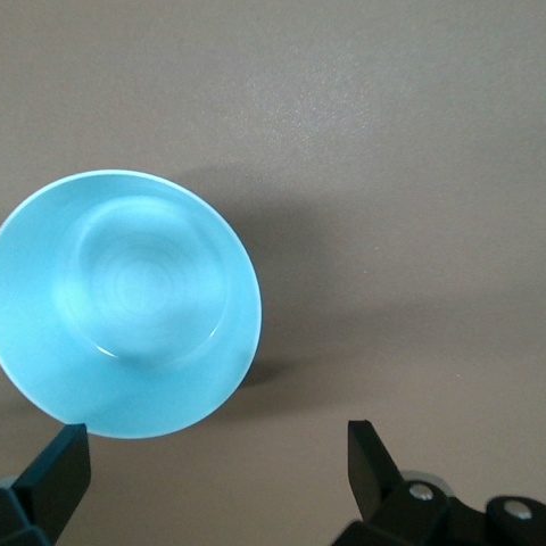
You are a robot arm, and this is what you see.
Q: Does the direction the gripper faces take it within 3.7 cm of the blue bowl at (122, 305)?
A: No.
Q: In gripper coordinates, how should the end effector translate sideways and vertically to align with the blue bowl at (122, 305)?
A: 5.6 cm to the left; 3.5 cm up.
